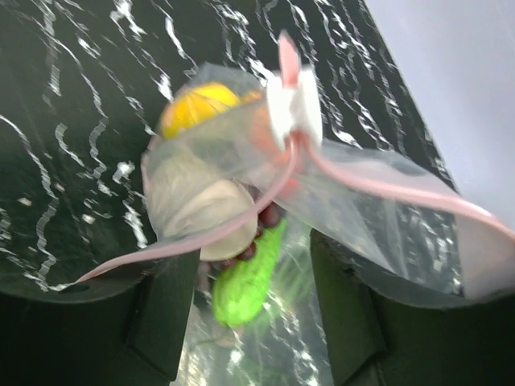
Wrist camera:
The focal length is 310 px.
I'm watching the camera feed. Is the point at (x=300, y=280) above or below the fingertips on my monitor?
below
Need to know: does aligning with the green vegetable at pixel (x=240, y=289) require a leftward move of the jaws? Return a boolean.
true
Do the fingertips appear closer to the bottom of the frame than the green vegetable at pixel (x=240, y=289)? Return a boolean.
false
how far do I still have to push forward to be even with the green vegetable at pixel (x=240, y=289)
about 0.025 meters
